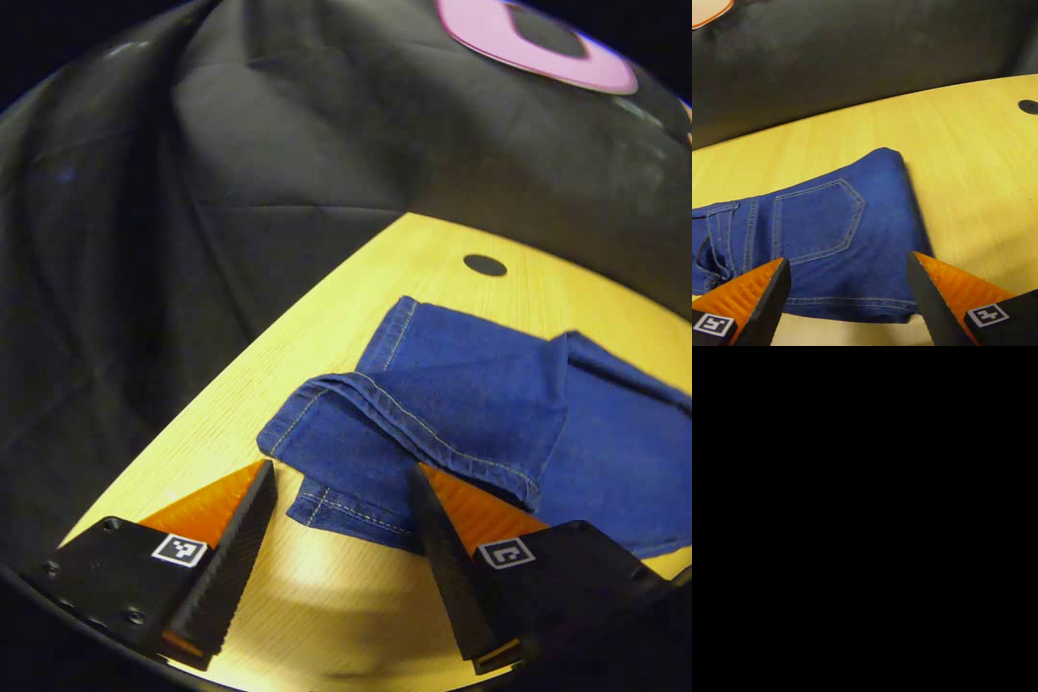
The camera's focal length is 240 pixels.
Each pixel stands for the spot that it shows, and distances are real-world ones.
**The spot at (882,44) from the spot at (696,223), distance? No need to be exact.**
55 cm

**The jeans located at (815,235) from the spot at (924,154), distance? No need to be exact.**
22 cm

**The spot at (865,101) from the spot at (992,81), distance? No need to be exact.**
33 cm

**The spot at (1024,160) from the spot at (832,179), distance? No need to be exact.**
30 cm

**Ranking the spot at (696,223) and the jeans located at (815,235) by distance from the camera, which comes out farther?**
The spot at (696,223)

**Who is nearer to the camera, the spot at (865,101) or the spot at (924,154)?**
The spot at (924,154)

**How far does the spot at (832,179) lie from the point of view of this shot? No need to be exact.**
35 cm

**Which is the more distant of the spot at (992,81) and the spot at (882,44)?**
The spot at (992,81)

